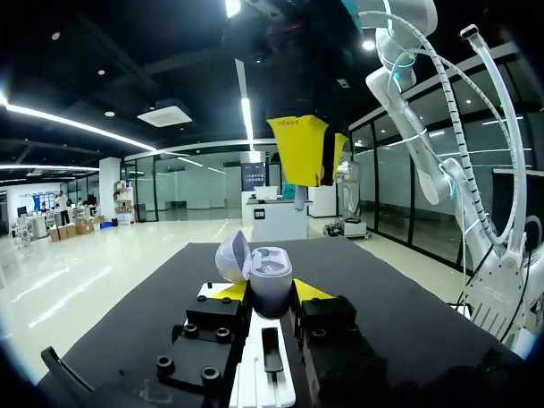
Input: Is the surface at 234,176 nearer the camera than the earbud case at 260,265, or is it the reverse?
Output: The earbud case at 260,265.
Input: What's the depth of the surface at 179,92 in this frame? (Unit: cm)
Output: 250.0 cm.
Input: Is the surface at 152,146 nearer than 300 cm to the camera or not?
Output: No.
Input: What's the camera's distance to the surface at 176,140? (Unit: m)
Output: 4.656 m.
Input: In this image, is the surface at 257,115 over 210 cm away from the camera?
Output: Yes.
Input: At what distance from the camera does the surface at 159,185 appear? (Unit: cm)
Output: 481.5 cm.
